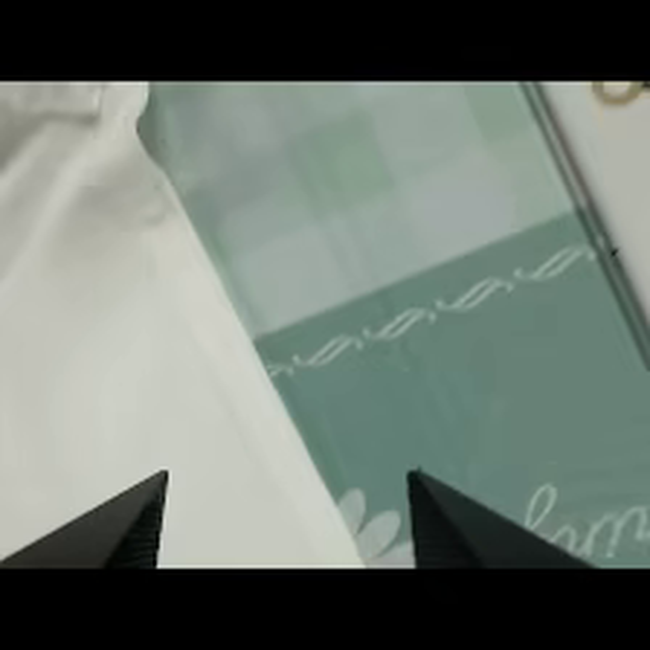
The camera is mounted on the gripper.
Question: Give the depth of point (555, 410) relative to the camera. (in centimeters) Just the number.
Answer: 29.9

Question: What's the as-the-crow-flies distance from point (166, 384) to point (314, 517) (centimeters)? Just the number.
Answer: 9.9

Question: Which one is closer to the lens, point (529, 329) or point (91, 436), in this image?
Answer: point (529, 329)

Question: What is the distance between the camera and point (166, 384) (centimeters)? Just the number.
Answer: 33.3

